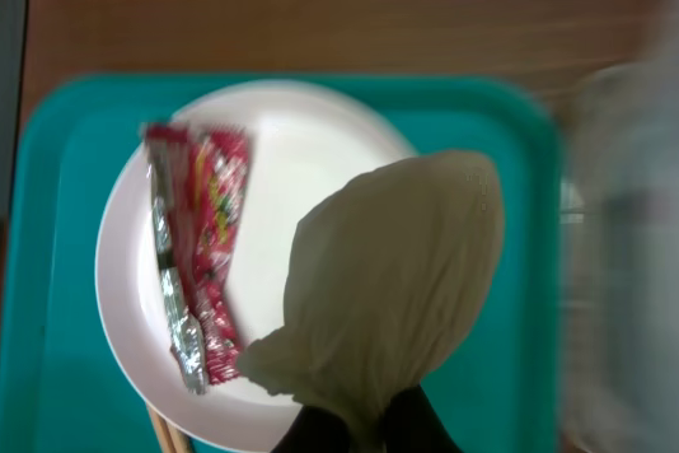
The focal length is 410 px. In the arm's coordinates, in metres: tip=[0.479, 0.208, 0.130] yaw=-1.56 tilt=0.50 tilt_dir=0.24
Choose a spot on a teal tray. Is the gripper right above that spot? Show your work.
Teal tray: pixel (69, 405)
Going straight down, the gripper lands at: (395, 306)
Gap right in the image ≈ -0.195 m
Gap up in the image ≈ -0.065 m
Image right, in the arm's axes = (cos(yaw), sin(yaw)) = (cos(-1.56), sin(-1.56)) = (0.011, -1.000)
Image up, in the arm's axes = (-sin(yaw), cos(yaw)) = (1.000, 0.011)
Move = gap right * image right + gap up * image up = -0.195 * (0.011, -1.000) + (-0.065) * (1.000, 0.011) = (-0.067, 0.194) m
New position = tip + move = (0.479, 0.208) + (-0.067, 0.194) = (0.412, 0.402) m
Distance to move = sqrt((-0.067)^2 + 0.194^2) = 0.205 m
Lined up (within 0.02 m)? 0.205 >= 0.02, so no
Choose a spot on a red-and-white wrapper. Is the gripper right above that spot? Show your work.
Red-and-white wrapper: pixel (201, 153)
Going straight down, the gripper lands at: (395, 306)
Gap right in the image ≈ -0.099 m
Gap up in the image ≈ 0.079 m
Image right, in the arm's axes = (cos(yaw), sin(yaw)) = (cos(-1.56), sin(-1.56)) = (0.011, -1.000)
Image up, in the arm's axes = (-sin(yaw), cos(yaw)) = (1.000, 0.011)
Move = gap right * image right + gap up * image up = -0.099 * (0.011, -1.000) + 0.079 * (1.000, 0.011) = (0.078, 0.100) m
New position = tip + move = (0.479, 0.208) + (0.078, 0.100) = (0.557, 0.308) m
Distance to move = sqrt(0.078^2 + 0.100^2) = 0.127 m
Lined up (within 0.02 m)? 0.127 >= 0.02, so no
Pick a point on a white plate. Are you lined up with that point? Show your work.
White plate: pixel (326, 140)
Going straight down, the gripper lands at: (395, 306)
Gap right in the image ≈ -0.035 m
Gap up in the image ≈ 0.086 m
Image right, in the arm's axes = (cos(yaw), sin(yaw)) = (cos(-1.56), sin(-1.56)) = (0.011, -1.000)
Image up, in the arm's axes = (-sin(yaw), cos(yaw)) = (1.000, 0.011)
Move = gap right * image right + gap up * image up = -0.035 * (0.011, -1.000) + 0.086 * (1.000, 0.011) = (0.086, 0.036) m
New position = tip + move = (0.479, 0.208) + (0.086, 0.036) = (0.565, 0.244) m
Distance to move = sqrt(0.086^2 + 0.036^2) = 0.093 m
Lined up (within 0.02 m)? 0.093 >= 0.02, so no
